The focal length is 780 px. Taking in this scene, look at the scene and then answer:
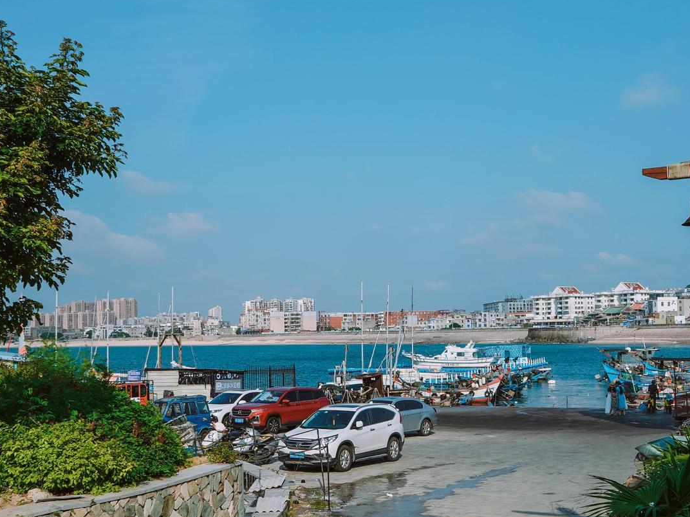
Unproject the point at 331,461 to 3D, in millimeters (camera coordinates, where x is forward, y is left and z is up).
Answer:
(20703, 356, -5424)

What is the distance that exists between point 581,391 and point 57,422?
220 feet

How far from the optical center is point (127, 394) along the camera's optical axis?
15245 mm

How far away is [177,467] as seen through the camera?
13912 mm

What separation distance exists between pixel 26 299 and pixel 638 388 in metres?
52.5

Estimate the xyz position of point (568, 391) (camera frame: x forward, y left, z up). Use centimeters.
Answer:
(7515, -2198, -1306)

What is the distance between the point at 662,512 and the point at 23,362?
508 inches

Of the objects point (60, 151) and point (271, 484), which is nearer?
point (60, 151)

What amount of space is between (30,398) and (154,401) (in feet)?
44.4

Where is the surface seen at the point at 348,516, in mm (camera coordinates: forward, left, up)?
(15741, -80, -5268)

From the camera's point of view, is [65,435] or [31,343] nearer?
[65,435]

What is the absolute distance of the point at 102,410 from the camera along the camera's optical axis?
550 inches

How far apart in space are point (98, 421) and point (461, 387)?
4522 centimetres

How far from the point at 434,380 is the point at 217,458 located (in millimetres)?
52524

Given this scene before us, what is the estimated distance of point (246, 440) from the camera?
76.2ft

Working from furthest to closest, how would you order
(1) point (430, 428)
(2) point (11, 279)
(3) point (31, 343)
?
(3) point (31, 343) → (1) point (430, 428) → (2) point (11, 279)

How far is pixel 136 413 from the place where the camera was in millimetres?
14210

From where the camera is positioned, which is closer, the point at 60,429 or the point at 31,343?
the point at 60,429

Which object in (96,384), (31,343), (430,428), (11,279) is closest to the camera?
(11,279)

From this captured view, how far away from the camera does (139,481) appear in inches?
505

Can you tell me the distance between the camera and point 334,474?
20792 millimetres

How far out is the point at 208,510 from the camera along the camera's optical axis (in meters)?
13.4

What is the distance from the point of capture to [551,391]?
243ft
